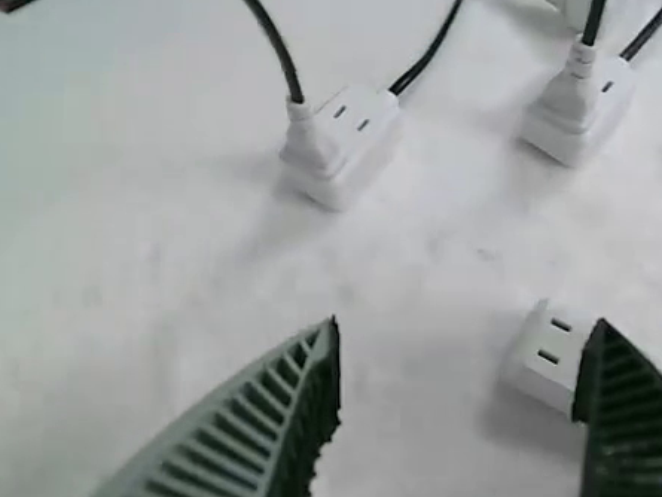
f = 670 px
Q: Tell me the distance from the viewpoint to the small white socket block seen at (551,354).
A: 207 millimeters
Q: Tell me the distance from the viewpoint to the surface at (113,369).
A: 246 millimeters
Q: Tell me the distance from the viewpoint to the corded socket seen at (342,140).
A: 258 millimeters
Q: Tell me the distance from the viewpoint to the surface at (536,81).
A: 291 millimeters
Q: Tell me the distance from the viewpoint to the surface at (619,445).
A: 91 millimeters
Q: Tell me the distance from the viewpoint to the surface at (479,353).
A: 235 millimeters
